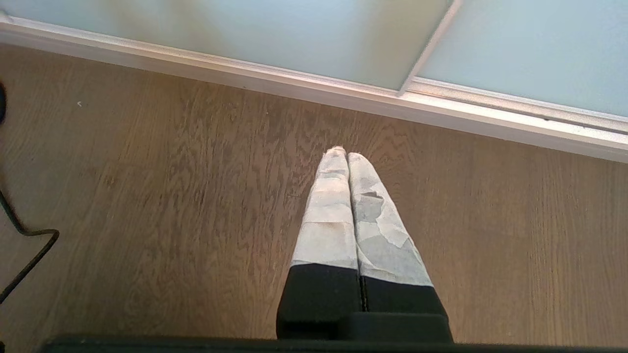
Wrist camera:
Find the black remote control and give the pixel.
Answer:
black remote control not visible
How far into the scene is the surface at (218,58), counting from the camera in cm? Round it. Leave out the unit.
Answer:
67
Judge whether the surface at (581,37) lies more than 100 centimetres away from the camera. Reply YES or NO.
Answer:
NO
